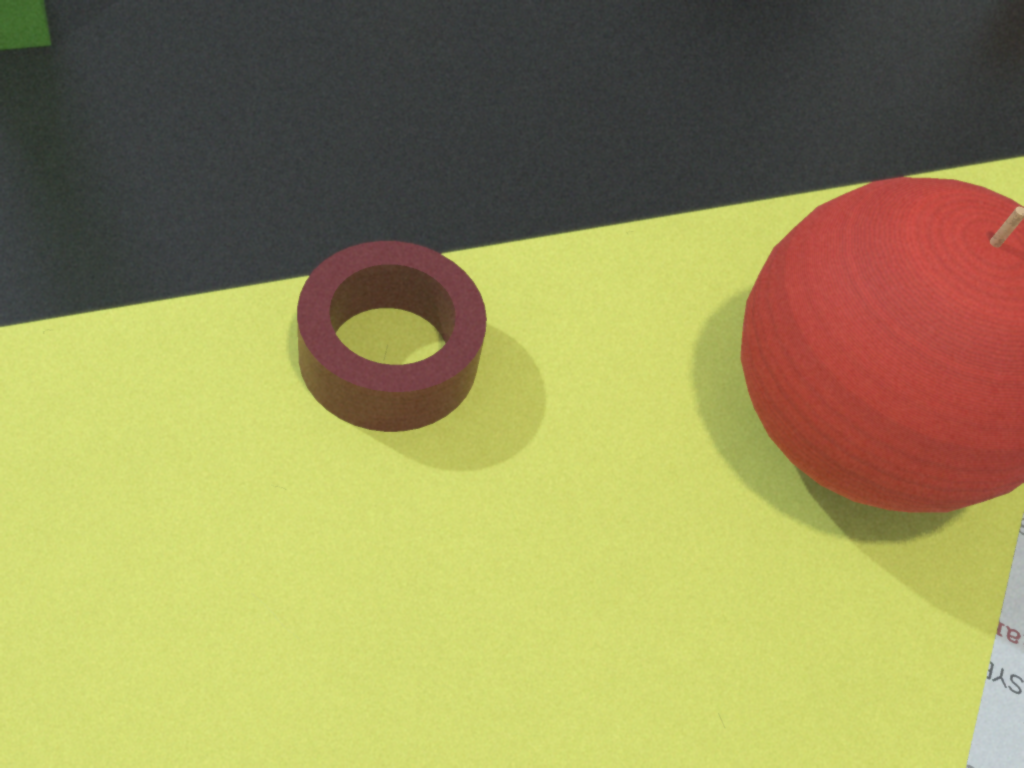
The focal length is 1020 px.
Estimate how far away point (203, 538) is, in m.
0.238
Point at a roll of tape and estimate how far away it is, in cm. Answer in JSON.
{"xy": [394, 288], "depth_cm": 27.6}
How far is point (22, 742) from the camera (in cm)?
20.8
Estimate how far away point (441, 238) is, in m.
1.423
